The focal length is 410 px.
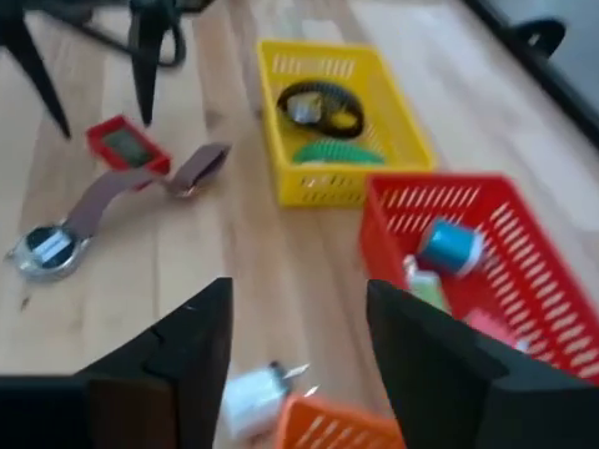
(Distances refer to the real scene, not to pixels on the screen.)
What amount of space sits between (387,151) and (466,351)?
11.27 inches

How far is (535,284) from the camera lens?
27.3 cm

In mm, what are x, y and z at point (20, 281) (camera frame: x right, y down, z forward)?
(-170, 35, 232)

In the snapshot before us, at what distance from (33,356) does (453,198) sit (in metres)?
0.286

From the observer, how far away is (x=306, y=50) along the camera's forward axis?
35.5cm

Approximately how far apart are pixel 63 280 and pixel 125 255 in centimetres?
4.0

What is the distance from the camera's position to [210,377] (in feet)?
0.260

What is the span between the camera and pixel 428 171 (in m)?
0.284

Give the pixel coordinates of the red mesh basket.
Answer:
[487, 270]

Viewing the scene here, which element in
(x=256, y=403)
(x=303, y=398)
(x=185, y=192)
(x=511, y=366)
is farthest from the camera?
(x=185, y=192)

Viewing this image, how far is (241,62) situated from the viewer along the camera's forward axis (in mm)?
415

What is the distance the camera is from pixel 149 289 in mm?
248

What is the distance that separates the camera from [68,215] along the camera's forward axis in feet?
0.847

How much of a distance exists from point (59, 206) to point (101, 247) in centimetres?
4.7

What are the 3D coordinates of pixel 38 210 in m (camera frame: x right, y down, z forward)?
(-0.180, -0.010, 0.262)

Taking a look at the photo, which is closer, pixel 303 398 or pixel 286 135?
pixel 303 398

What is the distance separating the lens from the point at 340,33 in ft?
1.619

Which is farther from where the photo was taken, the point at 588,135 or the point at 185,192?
the point at 588,135
